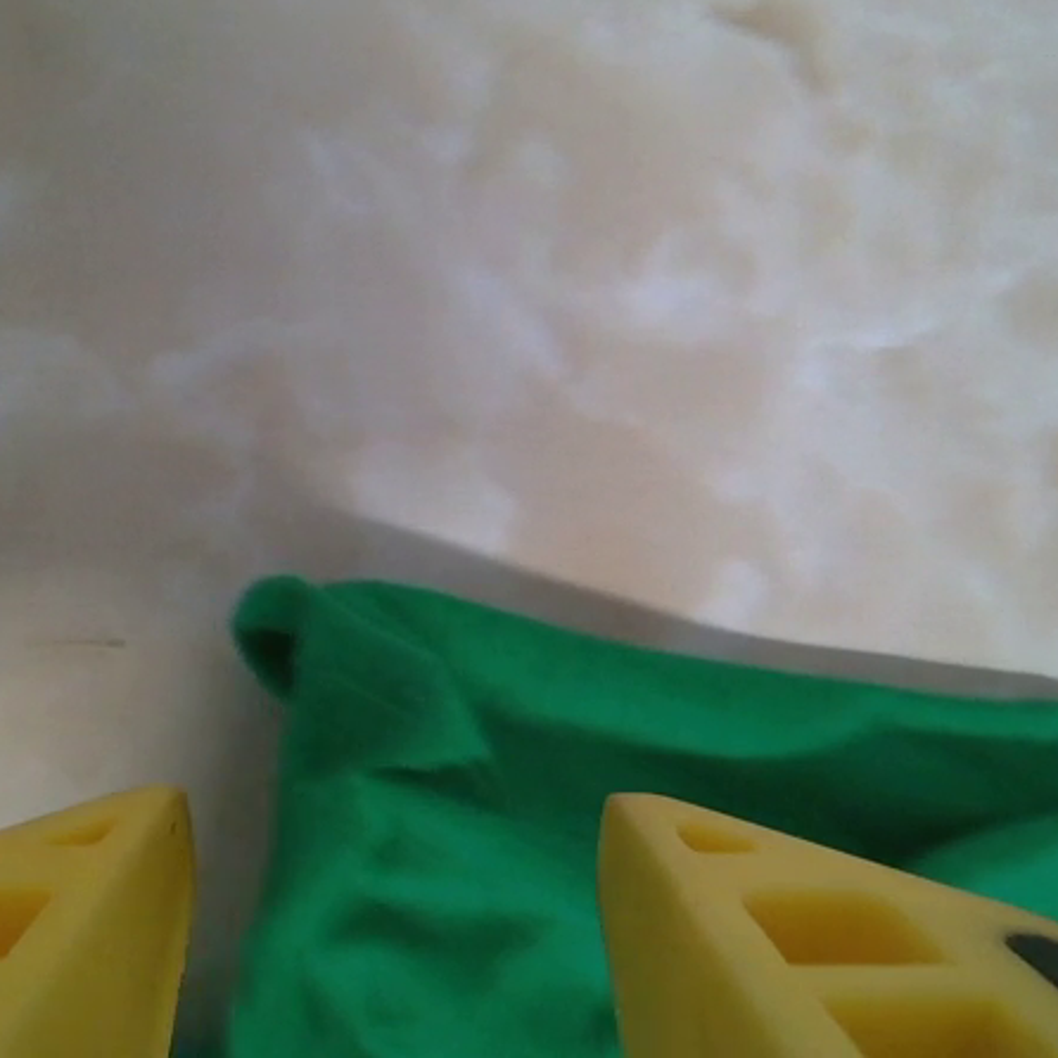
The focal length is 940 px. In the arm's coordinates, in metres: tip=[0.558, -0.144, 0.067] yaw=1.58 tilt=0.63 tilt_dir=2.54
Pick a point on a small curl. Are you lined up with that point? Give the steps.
Small curl: pixel (297, 632)
Spot straight below the gripper: (284, 752)
Gap right in the image ≈ 0.002 m
Gap up in the image ≈ 0.017 m
Image right, in the arm's axes = (cos(yaw), sin(yaw)) = (cos(1.58), sin(1.58)) = (-0.009, 1.000)
Image up, in the arm's axes = (-sin(yaw), cos(yaw)) = (-1.000, -0.009)
Move = gap right × image right + gap up × image up = 0.002 × (-0.009, 1.000) + 0.017 × (-1.000, -0.009) = (-0.017, 0.002) m
Target = tip + move = (0.558, -0.144) + (-0.017, 0.002) = (0.541, -0.142) m
Distance to move = √((-0.017)² + 0.002²) = 0.017 m
Lined up (within 0.02 m)? 0.017 < 0.02, so yes
